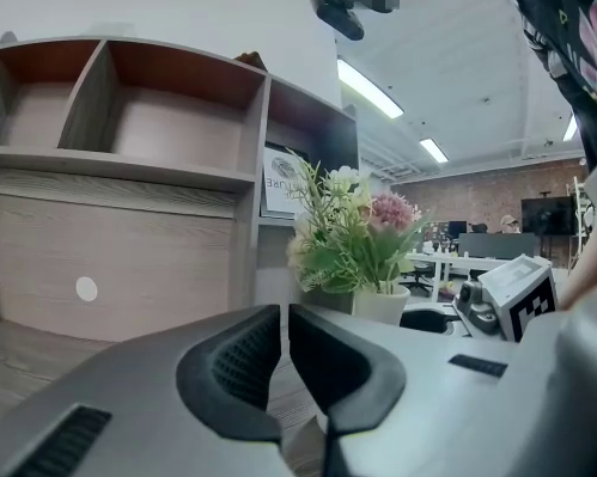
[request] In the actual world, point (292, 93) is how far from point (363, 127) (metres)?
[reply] 3.153
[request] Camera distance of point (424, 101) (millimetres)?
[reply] 1940
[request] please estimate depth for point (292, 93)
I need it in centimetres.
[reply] 31.6
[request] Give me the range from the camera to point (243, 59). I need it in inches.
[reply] 9.2
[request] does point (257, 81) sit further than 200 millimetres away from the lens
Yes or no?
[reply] yes
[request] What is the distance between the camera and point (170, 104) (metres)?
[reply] 0.274
